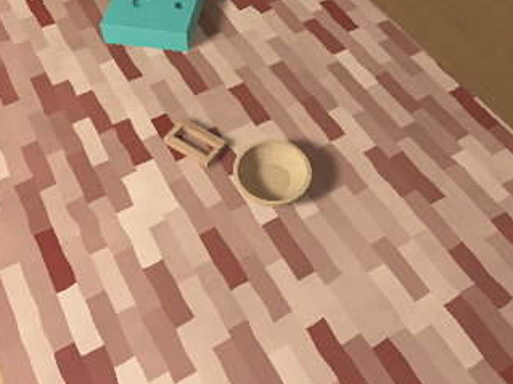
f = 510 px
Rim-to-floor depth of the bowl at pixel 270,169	2 centimeters
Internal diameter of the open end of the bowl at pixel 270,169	7 centimeters
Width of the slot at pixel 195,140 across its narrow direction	2 centimeters
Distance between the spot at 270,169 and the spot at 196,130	10 centimeters
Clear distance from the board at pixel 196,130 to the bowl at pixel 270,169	3 centimeters
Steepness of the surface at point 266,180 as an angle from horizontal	0 deg
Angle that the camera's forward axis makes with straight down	31 deg
